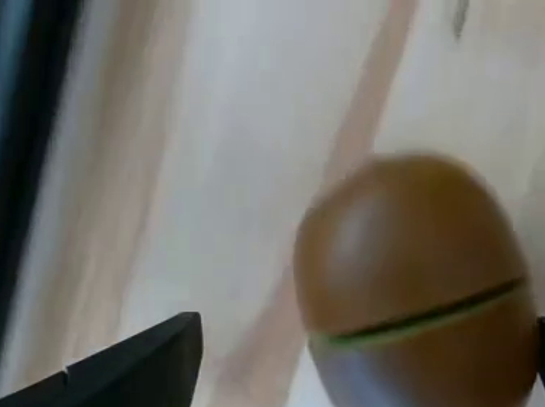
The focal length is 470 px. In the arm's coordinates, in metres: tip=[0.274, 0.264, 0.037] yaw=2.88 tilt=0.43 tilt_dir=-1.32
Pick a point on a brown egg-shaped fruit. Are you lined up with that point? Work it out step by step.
Brown egg-shaped fruit: at (415, 302)
Going straight down, the gripper lands at: (374, 344)
Error right in the image: about 0.010 m
Error up in the image: about 0.011 m
Image right, in the arm's axes = (cos(yaw), sin(yaw)) = (cos(2.88), sin(2.88)) = (-0.966, 0.259)
Image up, in the arm's axes = (-sin(yaw), cos(yaw)) = (-0.259, -0.966)
Move = error right * image right + error up * image up = 0.010 * (-0.966, 0.259) + 0.011 * (-0.259, -0.966) = (-0.013, -0.008) m
Goal = tip + move = (0.274, 0.264) + (-0.013, -0.008) = (0.261, 0.256) m
Length of the move = sqrt((-0.013)^2 + (-0.008)^2) = 0.015 m
Lined up (within 0.02 m)? 0.015 < 0.02, so yes
